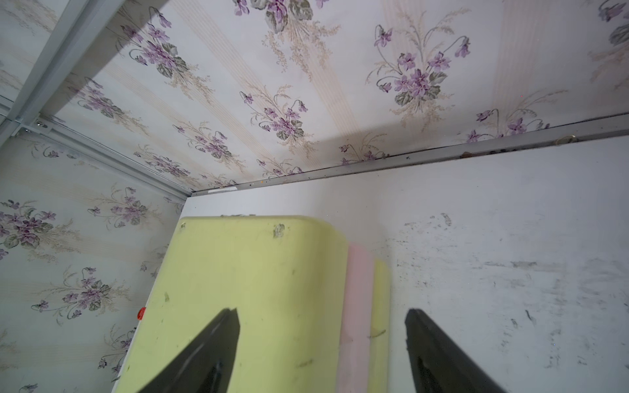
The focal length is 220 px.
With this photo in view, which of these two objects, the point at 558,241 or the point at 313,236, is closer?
the point at 313,236

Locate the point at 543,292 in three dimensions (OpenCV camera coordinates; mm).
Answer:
(256, 102, 248)

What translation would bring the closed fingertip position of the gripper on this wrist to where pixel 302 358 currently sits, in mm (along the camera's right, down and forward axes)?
(-9, 41, 38)

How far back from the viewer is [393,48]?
0.278 metres

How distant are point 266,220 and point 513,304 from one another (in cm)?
29.7

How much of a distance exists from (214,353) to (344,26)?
31.5 centimetres

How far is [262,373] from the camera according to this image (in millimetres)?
135

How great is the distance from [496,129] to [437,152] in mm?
86

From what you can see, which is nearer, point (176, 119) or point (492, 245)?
point (492, 245)

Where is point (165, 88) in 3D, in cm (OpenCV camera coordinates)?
(-26.5, -17.5, 38.8)

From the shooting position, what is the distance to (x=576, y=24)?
23.2 cm

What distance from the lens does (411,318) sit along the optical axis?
9.6 centimetres

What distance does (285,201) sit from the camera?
0.502 m

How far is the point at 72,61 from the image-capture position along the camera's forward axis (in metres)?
0.313

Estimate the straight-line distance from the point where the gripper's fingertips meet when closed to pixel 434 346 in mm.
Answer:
44

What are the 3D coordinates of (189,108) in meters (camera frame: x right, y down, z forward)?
(-0.245, -0.155, 0.424)

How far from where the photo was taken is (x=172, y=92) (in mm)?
394

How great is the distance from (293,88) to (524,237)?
0.368 meters

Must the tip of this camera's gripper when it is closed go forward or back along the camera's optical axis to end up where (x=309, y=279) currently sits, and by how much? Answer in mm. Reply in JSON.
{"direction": "forward", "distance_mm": 57}

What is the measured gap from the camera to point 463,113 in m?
0.336

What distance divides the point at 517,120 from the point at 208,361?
17.80 inches

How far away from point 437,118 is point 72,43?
51.7 centimetres

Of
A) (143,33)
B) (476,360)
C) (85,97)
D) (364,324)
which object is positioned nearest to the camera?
(364,324)

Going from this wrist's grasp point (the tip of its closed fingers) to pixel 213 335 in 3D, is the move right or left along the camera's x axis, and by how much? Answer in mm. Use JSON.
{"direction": "left", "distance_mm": 38}

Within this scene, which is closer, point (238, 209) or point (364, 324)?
point (364, 324)

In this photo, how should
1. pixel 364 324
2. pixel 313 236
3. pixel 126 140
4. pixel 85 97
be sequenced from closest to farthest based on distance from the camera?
pixel 313 236
pixel 364 324
pixel 85 97
pixel 126 140

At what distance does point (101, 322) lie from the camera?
1.887ft
